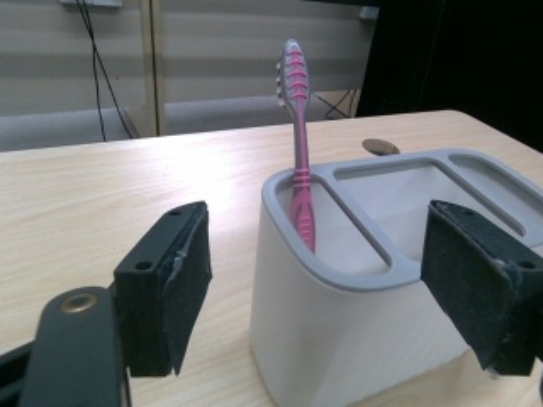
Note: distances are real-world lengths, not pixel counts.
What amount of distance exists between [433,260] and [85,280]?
22.9 centimetres

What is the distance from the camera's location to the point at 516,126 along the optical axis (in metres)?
1.23

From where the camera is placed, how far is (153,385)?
0.20 m

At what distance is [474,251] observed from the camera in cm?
7.6

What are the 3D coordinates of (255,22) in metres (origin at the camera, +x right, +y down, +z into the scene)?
(-0.062, -0.699, 1.422)

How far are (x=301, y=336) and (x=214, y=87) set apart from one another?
1.47m

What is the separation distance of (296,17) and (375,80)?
415 mm

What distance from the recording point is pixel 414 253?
0.816 ft

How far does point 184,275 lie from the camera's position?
79mm

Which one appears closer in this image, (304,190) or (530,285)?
(530,285)

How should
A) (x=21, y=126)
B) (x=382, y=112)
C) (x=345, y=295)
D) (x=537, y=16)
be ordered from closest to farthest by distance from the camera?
(x=345, y=295) < (x=537, y=16) < (x=21, y=126) < (x=382, y=112)

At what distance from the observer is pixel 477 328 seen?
7.6 cm

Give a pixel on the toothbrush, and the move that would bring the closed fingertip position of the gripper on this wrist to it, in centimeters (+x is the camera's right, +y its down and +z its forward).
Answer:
[301, 144], offset (0.2, -3.6, 6.6)

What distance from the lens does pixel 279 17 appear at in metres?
1.45

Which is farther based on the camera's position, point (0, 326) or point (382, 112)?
point (382, 112)

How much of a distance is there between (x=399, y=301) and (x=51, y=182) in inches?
12.21

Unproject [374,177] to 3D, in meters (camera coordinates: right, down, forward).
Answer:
(0.056, -0.014, 0.199)

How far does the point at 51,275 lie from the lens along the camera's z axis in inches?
9.74
